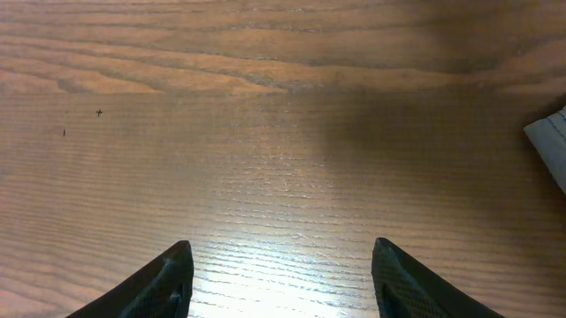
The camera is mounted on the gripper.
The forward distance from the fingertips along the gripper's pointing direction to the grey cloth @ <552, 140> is 8.5 centimetres.
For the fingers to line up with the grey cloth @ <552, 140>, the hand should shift 15.8 centimetres right.
